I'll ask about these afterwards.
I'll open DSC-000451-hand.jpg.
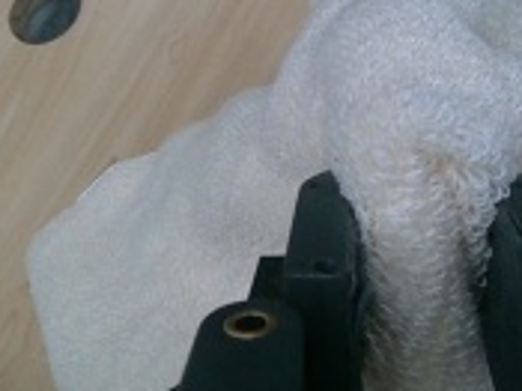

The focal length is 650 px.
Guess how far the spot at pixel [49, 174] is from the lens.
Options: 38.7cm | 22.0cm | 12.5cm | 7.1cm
38.7cm

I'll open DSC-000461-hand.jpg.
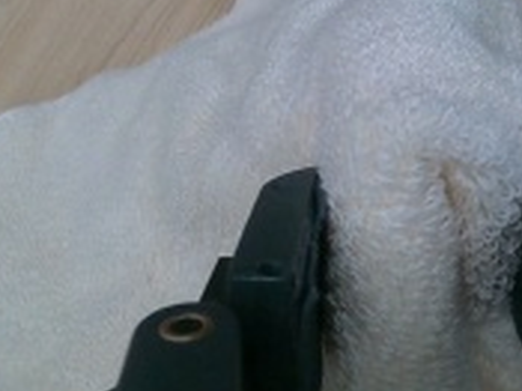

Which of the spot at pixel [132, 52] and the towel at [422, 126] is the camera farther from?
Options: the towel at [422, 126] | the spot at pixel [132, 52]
the spot at pixel [132, 52]

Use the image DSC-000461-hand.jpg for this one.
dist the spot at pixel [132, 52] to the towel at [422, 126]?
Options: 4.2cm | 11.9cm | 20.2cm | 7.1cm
20.2cm

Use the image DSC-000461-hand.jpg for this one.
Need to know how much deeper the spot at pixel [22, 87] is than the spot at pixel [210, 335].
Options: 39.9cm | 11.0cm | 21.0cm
21.0cm

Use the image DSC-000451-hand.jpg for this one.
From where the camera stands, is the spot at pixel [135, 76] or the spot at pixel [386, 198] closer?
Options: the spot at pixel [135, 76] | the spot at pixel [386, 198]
the spot at pixel [386, 198]

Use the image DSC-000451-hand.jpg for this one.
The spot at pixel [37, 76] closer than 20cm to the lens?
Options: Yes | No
No

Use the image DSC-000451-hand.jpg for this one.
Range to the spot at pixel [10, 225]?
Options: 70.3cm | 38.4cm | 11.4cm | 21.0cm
38.4cm

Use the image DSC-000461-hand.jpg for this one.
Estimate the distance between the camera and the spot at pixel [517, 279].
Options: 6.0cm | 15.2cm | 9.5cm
9.5cm

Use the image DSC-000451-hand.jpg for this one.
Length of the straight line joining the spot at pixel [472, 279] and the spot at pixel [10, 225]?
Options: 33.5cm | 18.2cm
33.5cm

